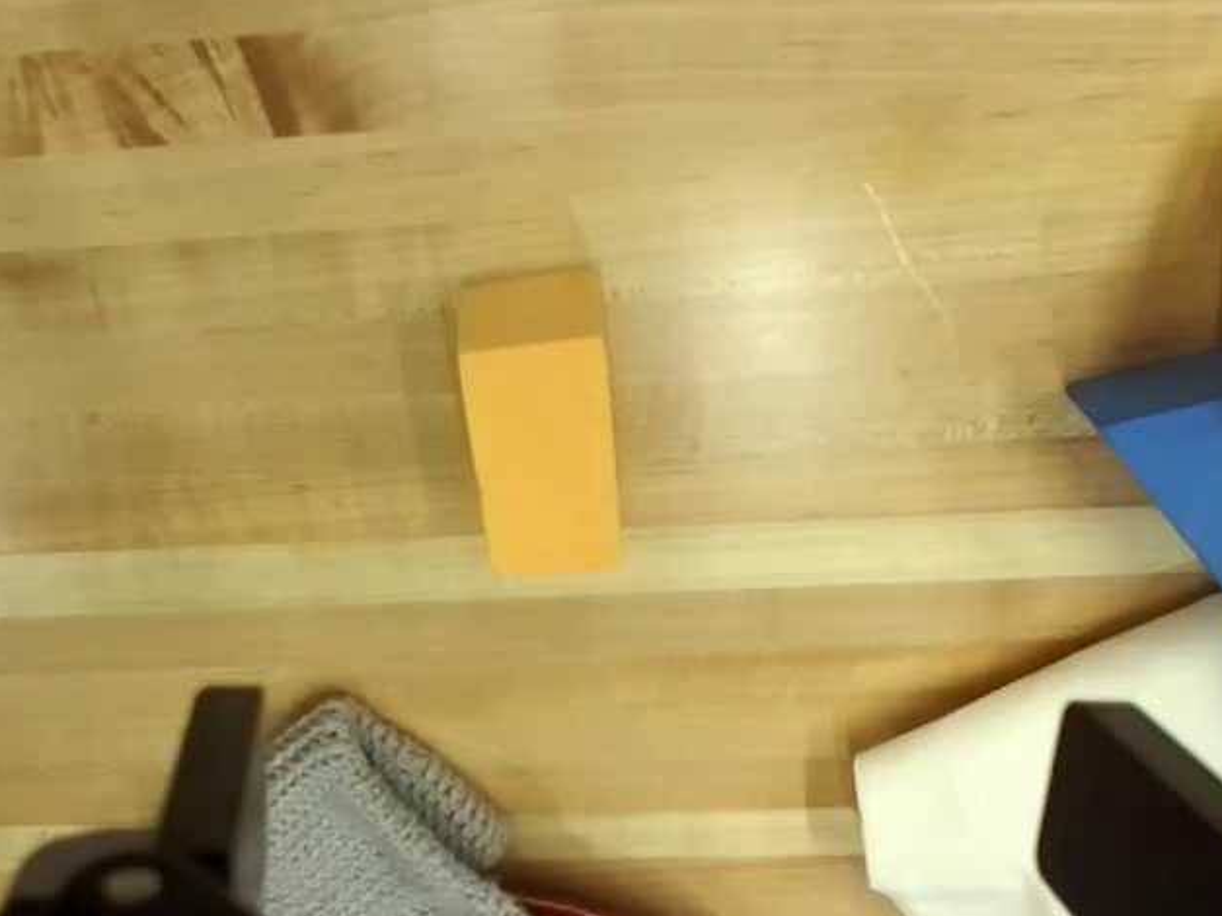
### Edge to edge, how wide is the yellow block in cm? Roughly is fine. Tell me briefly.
4 centimetres wide.

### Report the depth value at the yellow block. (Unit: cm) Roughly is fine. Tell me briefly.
Close to 37 centimetres.

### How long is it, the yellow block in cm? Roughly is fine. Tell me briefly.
About 8 centimetres, I think.

